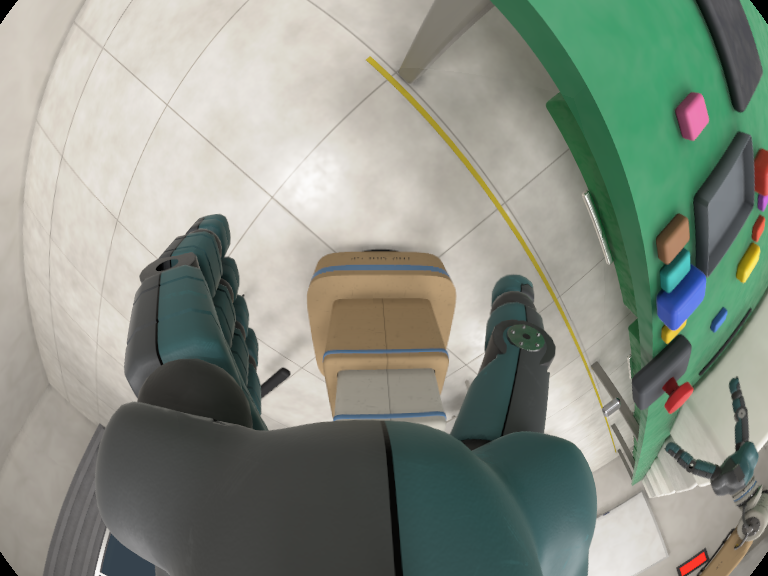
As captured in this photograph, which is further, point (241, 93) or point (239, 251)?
point (239, 251)

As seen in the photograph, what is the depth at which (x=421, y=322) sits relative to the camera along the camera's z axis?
2.645ft

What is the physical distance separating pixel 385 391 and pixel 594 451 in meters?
4.165

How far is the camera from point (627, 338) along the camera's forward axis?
4.697 ft

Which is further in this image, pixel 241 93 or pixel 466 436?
pixel 241 93

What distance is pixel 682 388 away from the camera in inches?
10.95

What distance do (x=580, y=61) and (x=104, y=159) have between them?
1564 mm

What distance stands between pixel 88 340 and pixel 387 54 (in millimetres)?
2578

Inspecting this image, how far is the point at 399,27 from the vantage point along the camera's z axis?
0.618m

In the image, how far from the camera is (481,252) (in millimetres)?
1056

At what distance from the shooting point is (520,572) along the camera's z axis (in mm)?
15

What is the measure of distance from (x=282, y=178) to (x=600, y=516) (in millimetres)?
6486

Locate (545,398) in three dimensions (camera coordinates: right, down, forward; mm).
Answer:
(62, 42, 90)

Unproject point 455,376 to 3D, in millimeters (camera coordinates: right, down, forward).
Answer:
(387, 479, 1436)

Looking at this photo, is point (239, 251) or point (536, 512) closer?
point (536, 512)

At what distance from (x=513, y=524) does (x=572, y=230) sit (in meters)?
1.305

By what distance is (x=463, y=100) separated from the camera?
29.80 inches

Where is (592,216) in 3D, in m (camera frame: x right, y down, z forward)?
(0.443, -0.152, 0.468)

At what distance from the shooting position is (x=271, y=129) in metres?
0.779

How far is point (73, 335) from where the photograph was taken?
1.221 m

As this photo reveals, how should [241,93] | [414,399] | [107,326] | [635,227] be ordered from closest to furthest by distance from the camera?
[635,227] → [414,399] → [241,93] → [107,326]

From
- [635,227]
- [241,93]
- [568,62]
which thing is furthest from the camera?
[241,93]

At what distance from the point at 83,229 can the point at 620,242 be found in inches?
84.43
